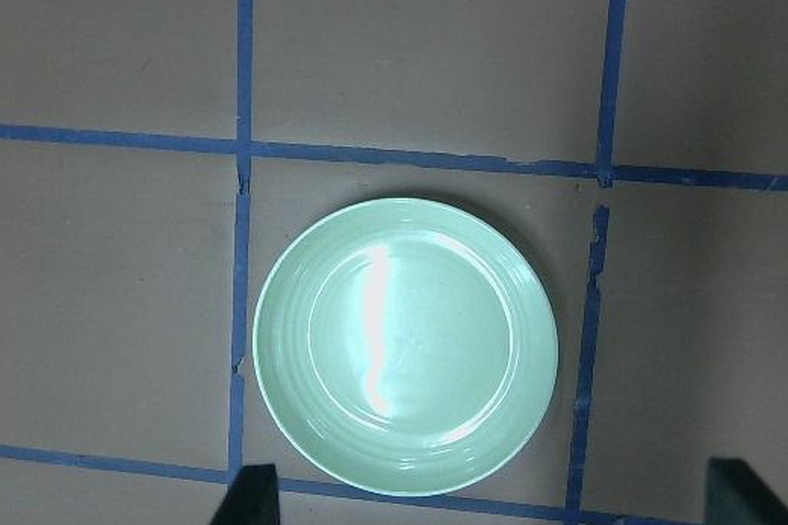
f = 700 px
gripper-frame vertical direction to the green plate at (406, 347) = down
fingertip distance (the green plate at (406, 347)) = 32.6 cm
